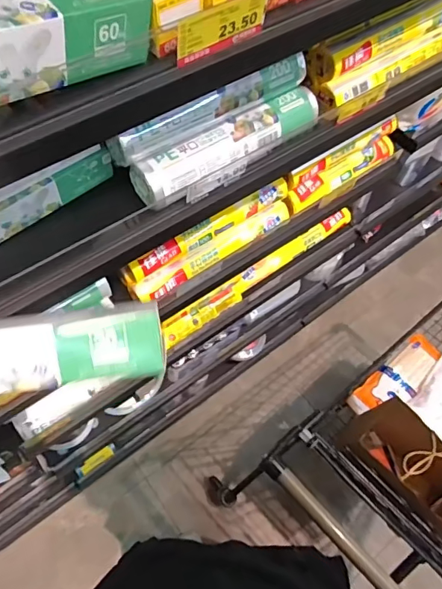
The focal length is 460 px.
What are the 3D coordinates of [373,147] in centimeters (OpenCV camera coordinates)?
(28.2, -27.2, 86.8)

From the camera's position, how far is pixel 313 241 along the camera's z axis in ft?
3.56

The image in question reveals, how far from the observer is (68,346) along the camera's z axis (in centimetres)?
32.5

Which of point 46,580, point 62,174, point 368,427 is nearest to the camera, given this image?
point 62,174

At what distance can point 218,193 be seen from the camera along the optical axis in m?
0.58

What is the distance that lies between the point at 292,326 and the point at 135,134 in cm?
123.7

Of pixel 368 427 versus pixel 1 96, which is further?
pixel 368 427

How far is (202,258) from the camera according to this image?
2.426 ft

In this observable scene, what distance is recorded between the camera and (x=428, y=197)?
161.9cm

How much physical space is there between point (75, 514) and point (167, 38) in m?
1.44

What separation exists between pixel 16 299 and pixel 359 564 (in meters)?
0.60

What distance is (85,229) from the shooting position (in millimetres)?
600

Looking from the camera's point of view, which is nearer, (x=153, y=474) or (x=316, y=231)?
(x=316, y=231)

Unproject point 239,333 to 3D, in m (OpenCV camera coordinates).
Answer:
(0.048, 0.104, 1.241)

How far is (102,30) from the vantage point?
32.6 cm

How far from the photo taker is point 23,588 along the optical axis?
1.35 metres

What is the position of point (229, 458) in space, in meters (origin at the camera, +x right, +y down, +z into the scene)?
(0.028, 0.554, 1.583)

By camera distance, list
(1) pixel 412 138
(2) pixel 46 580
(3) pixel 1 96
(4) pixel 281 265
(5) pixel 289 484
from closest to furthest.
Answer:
(3) pixel 1 96
(5) pixel 289 484
(1) pixel 412 138
(4) pixel 281 265
(2) pixel 46 580

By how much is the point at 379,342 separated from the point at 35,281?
1.65 meters

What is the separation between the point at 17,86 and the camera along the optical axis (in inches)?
12.17

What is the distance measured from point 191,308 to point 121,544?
91.5 cm

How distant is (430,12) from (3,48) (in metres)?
0.62

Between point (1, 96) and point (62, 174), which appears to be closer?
point (1, 96)
